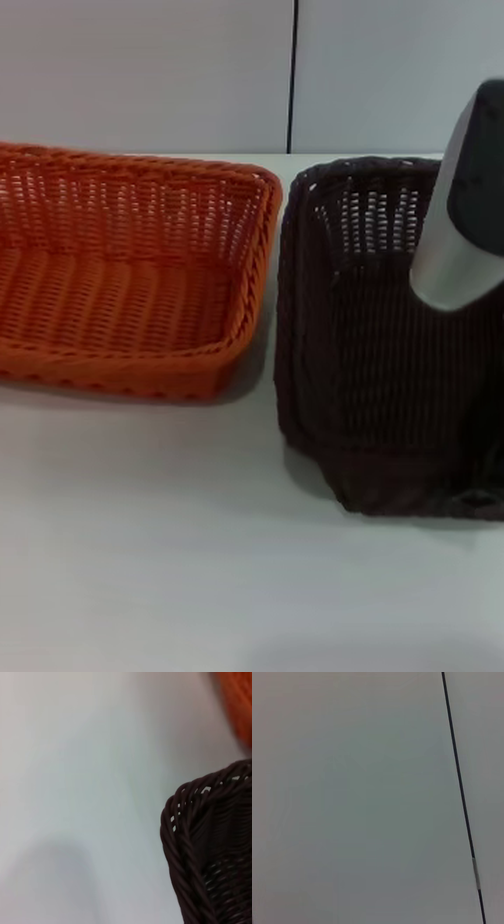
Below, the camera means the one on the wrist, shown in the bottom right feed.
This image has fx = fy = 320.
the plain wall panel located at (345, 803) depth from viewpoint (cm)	50
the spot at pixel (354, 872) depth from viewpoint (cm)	50
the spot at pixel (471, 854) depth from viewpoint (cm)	44
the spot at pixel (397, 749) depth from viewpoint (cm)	47
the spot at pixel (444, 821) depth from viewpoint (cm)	45
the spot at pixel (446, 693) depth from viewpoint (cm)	45
